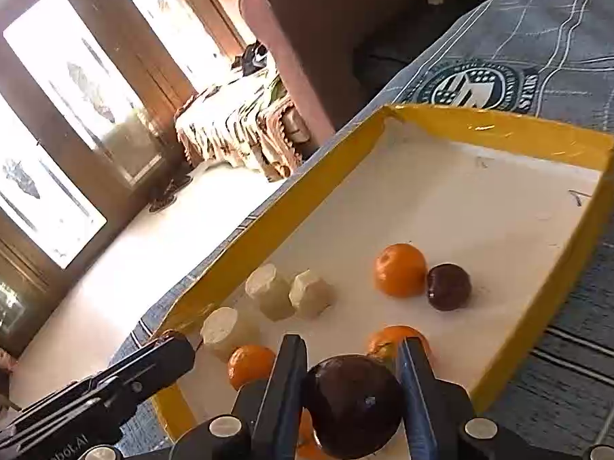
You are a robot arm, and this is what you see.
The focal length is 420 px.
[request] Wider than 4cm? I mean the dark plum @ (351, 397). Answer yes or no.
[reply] No.
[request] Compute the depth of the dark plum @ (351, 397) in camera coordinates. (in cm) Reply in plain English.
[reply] Along the camera's viewing axis, the dark plum @ (351, 397) is 10cm out.
